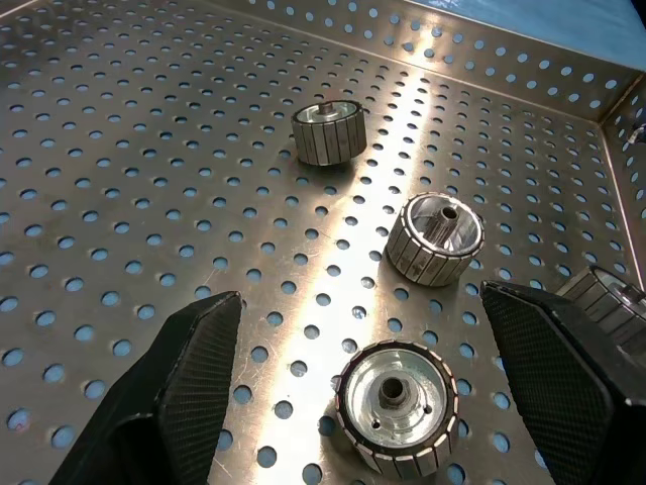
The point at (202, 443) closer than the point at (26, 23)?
yes

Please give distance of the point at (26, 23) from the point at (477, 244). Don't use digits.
twenty-nine centimetres

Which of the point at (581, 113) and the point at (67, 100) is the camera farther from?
the point at (581, 113)

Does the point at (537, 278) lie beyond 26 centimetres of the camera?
no

